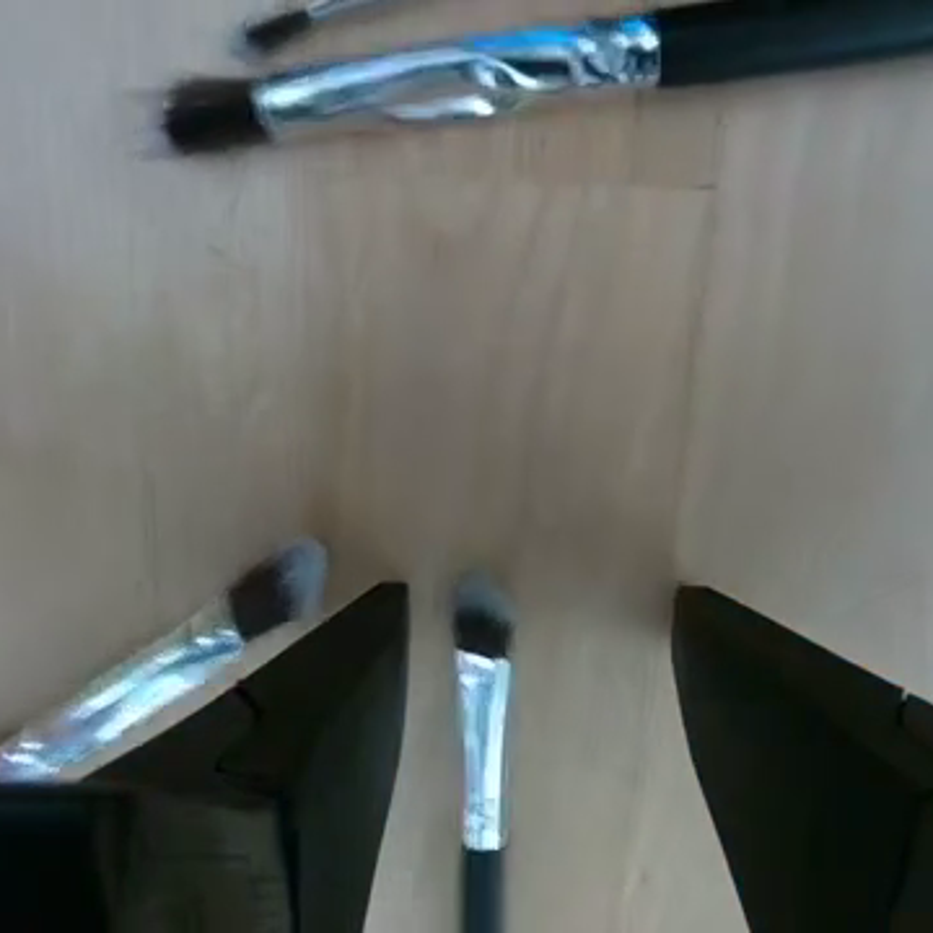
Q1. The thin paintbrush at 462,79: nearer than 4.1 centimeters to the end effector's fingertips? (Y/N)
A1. N

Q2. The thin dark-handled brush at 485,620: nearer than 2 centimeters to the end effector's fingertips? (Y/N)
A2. Y

